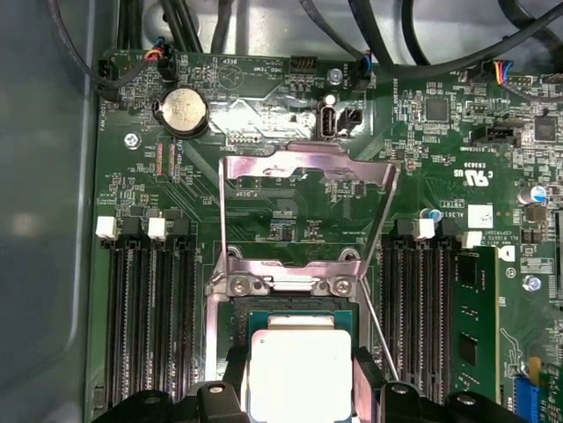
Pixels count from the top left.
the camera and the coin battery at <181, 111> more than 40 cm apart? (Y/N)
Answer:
N.
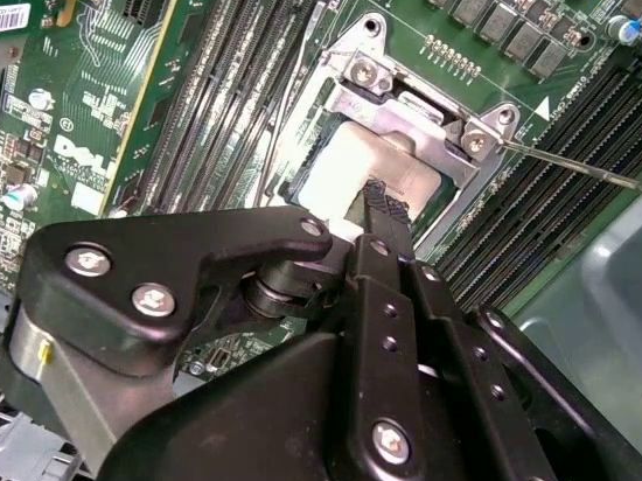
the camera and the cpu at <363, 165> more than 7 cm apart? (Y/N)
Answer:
Y.
